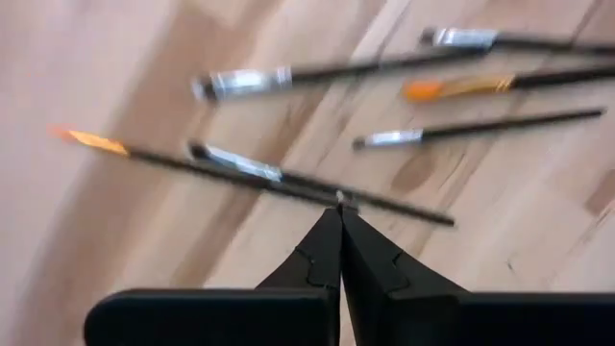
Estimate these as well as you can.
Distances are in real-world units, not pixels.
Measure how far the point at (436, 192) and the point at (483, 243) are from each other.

4.5 cm

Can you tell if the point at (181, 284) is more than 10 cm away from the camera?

yes

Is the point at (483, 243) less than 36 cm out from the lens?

yes

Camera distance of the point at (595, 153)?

18.1 cm

